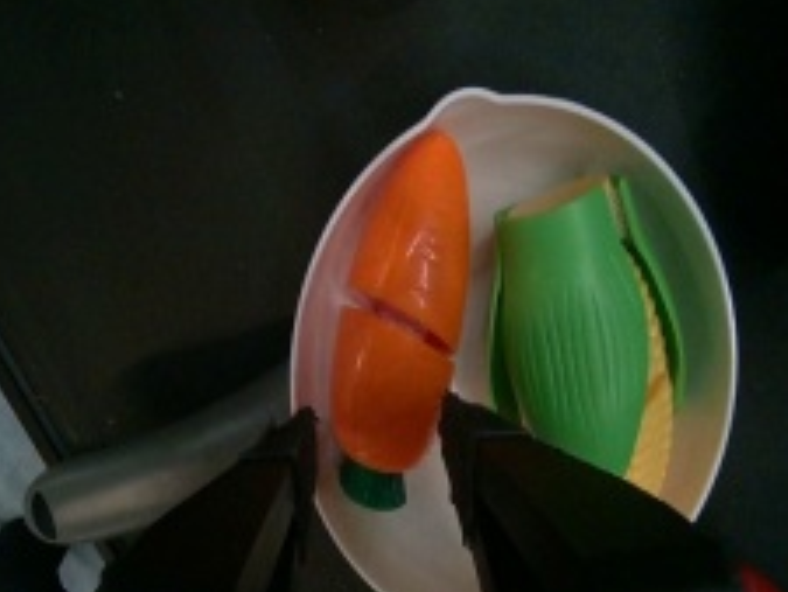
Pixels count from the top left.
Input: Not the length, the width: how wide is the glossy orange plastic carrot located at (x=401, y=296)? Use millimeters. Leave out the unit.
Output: 32
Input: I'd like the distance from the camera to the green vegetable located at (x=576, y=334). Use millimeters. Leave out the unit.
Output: 135
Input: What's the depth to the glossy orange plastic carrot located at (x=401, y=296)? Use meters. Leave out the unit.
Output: 0.152
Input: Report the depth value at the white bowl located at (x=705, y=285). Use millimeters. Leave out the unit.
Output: 136
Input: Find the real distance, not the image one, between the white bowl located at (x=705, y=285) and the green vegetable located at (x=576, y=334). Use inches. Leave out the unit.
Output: 1.3
